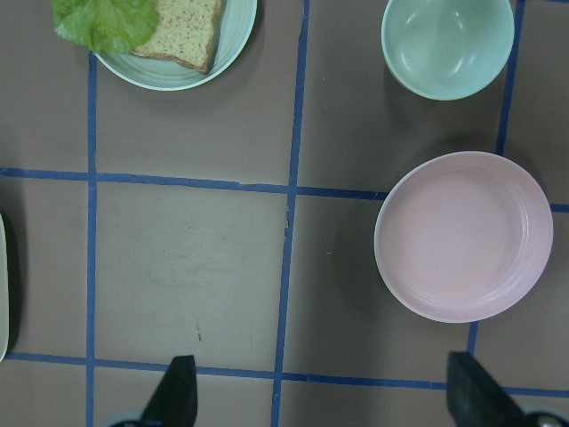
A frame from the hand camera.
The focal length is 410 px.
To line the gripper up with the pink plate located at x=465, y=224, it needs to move 0.203 m to the right.
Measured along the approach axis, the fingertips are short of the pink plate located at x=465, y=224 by 0.338 m.
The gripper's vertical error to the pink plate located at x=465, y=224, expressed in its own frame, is 0.010 m up.
